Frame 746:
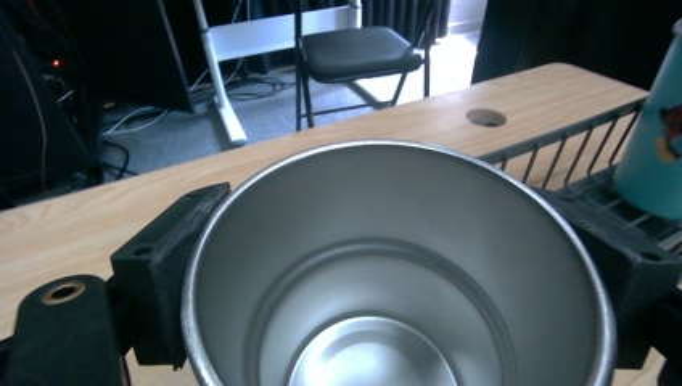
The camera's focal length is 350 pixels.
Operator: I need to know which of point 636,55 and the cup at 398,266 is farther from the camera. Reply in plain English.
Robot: It would be point 636,55.
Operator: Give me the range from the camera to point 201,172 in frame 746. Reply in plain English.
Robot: Somewhere near 375 millimeters.
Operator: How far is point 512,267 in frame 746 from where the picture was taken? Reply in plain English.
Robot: 78 millimeters from the camera.
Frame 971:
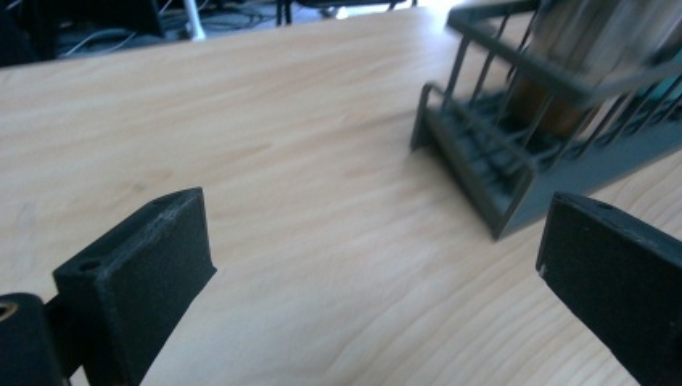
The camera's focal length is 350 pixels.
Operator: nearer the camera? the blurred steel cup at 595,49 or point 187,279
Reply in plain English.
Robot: Point 187,279 is closer to the camera.
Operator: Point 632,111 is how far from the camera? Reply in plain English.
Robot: Depth: 234 millimeters.
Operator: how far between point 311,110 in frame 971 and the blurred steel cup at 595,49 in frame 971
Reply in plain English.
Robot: Roughly 197 millimeters in a straight line.
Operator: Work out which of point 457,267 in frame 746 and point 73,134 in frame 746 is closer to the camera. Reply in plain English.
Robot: Point 457,267 in frame 746 is closer.
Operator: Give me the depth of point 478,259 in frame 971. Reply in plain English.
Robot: Somewhere near 205 millimeters.
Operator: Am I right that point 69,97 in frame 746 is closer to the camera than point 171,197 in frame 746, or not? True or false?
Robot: False.
